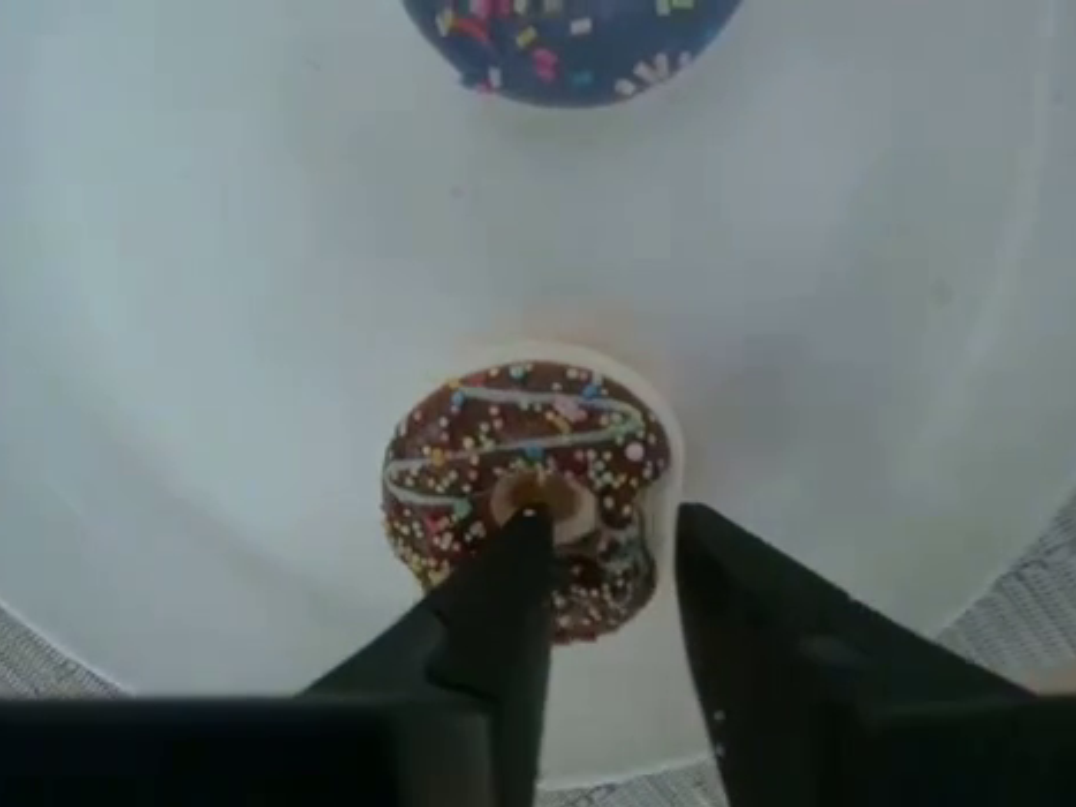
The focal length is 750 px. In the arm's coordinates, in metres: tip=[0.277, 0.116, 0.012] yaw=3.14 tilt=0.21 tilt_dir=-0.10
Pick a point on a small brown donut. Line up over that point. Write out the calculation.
Small brown donut: pixel (524, 499)
Spot straight below the gripper: (631, 543)
Gap right in the image ~ -0.015 m
Gap up in the image ~ 0.009 m
Image right, in the arm's axes = (cos(yaw), sin(yaw)) = (cos(3.14), sin(3.14)) = (-1.000, 0.002)
Image up, in the arm's axes = (-sin(yaw), cos(yaw)) = (-0.002, -1.000)
Move = gap right * image right + gap up * image up = -0.015 * (-1.000, 0.002) + 0.009 * (-0.002, -1.000) = (0.015, -0.009) m
Target = tip + move = (0.277, 0.116) + (0.015, -0.009) = (0.292, 0.107) m
Length of the move = sqrt(0.015**2 + (-0.009)**2) = 0.017 m
Lined up already (within 0.02 m)? 0.017 < 0.02, so yes
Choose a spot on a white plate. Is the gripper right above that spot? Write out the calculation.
White plate: pixel (169, 347)
Spot straight below the gripper: (631, 543)
Gap right in the image ~ -0.079 m
Gap up in the image ~ 0.023 m
Image right, in the arm's axes = (cos(yaw), sin(yaw)) = (cos(3.14), sin(3.14)) = (-1.000, 0.002)
Image up, in the arm's axes = (-sin(yaw), cos(yaw)) = (-0.002, -1.000)
Move = gap right * image right + gap up * image up = -0.079 * (-1.000, 0.002) + 0.023 * (-0.002, -1.000) = (0.079, -0.023) m
Target = tip + move = (0.277, 0.116) + (0.079, -0.023) = (0.356, 0.093) m
Length of the move = sqrt(0.079**2 + (-0.023)**2) = 0.082 m
Lined up (within 0.02 m)? 0.082 >= 0.02, so no
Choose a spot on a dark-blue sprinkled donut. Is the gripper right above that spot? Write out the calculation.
Dark-blue sprinkled donut: pixel (561, 35)
Spot straight below the gripper: (631, 543)
Gap right in the image ~ -0.009 m
Gap up in the image ~ 0.066 m
Image right, in the arm's axes = (cos(yaw), sin(yaw)) = (cos(3.14), sin(3.14)) = (-1.000, 0.002)
Image up, in the arm's axes = (-sin(yaw), cos(yaw)) = (-0.002, -1.000)
Move = gap right * image right + gap up * image up = -0.009 * (-1.000, 0.002) + 0.066 * (-0.002, -1.000) = (0.009, -0.066) m
Target = tip + move = (0.277, 0.116) + (0.009, -0.066) = (0.286, 0.050) m
Length of the move = sqrt(0.009**2 + (-0.066)**2) = 0.067 m
Lined up (within 0.02 m)? 0.067 >= 0.02, so no
